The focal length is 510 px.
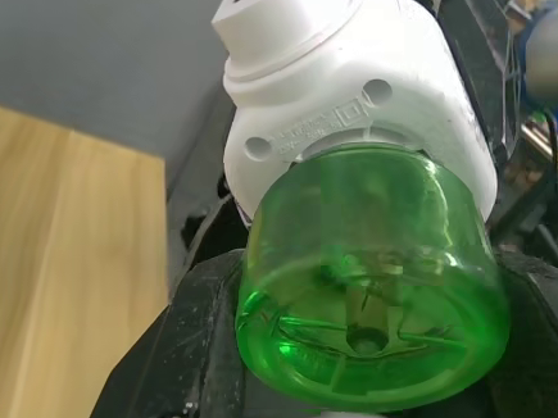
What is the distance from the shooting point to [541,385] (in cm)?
6.4

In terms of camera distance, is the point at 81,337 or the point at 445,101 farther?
the point at 81,337

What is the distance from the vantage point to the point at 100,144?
573mm

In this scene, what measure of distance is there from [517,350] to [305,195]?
0.04 meters

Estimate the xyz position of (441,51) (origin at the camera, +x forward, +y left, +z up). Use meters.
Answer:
(0.102, -0.033, 0.032)

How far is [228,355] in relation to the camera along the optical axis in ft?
0.24

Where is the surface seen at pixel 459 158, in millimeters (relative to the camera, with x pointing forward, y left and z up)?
(98, -35, 10)

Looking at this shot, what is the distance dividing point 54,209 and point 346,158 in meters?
0.43

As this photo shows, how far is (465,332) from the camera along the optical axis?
7.4 centimetres

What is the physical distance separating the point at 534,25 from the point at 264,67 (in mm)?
291

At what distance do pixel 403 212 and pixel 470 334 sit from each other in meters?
0.02

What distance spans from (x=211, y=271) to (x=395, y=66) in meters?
0.05

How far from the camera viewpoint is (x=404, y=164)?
83 millimetres

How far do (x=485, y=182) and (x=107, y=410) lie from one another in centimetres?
8.1

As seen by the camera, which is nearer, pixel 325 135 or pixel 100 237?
pixel 325 135

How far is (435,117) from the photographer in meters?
0.09

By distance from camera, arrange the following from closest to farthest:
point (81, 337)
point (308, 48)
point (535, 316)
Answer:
point (535, 316), point (308, 48), point (81, 337)

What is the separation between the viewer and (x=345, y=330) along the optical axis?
7.8 centimetres

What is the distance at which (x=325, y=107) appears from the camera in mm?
92

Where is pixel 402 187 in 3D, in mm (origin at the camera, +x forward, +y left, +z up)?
(79, -19, 3)

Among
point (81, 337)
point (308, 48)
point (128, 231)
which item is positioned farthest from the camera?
point (128, 231)

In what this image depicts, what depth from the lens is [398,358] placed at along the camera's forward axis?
80 millimetres

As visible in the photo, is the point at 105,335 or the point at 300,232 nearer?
the point at 300,232
